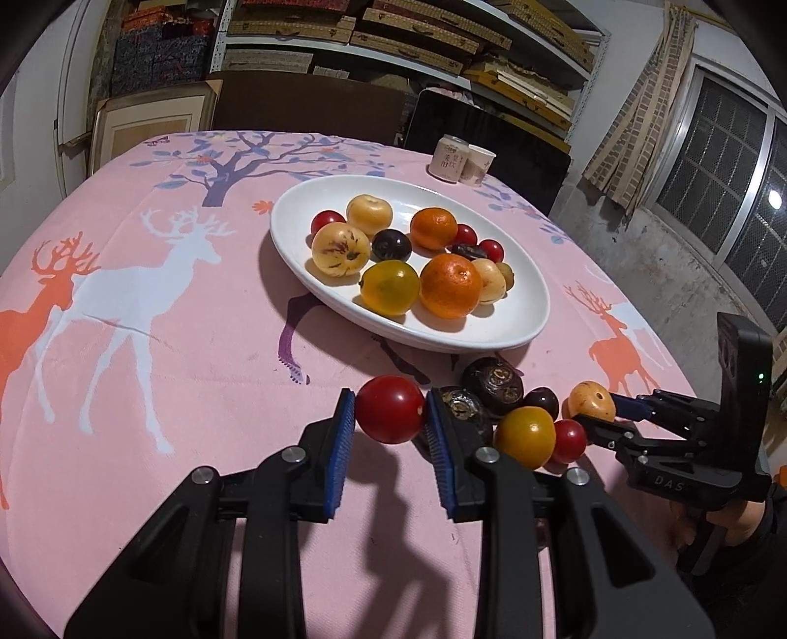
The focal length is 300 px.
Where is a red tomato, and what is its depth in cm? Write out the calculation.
Position in the image: (389, 404)
Edge pixels: (390, 375), (390, 443)
Apparent size = 443 - 375 = 68 px
Actual size ≈ 2.8 cm
Distance = focal length × actual size / apparent size = 300 × 2.8 / 68 = 12.4 cm
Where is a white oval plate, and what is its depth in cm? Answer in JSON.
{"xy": [515, 320], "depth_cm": 24.4}
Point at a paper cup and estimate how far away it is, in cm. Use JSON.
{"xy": [479, 160], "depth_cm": 53.8}
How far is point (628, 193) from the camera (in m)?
1.019
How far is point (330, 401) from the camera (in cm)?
16.0
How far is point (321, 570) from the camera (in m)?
0.095
